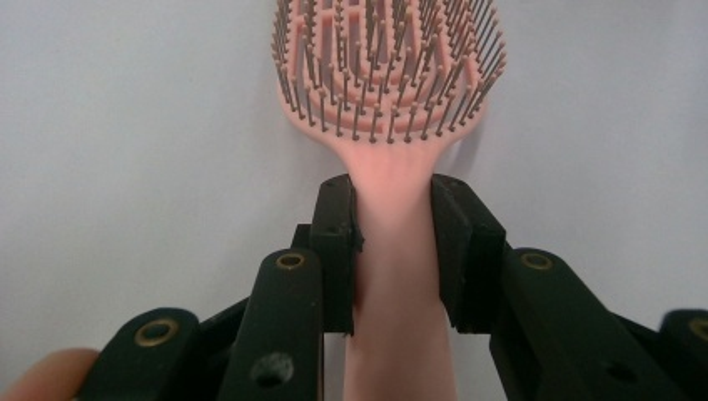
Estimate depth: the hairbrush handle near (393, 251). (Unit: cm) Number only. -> 8.4
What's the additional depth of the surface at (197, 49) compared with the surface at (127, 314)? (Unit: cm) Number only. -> 3.0
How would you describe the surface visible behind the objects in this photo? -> It is a plain, smooth, whitish-grey surface.
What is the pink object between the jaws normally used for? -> It is normally used for brushing and detangling hair.
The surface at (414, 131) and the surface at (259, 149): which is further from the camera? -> surface at (259, 149)
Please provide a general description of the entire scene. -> A pink hairbrush with many thin bristles lies with its handle between the two black jaws of a gripper. The background is a plain, pale surface, and part of a fingertip appears at the lower left.
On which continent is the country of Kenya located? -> Kenya is located in Africa.
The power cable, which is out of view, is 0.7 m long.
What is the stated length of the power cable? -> 0.7 m
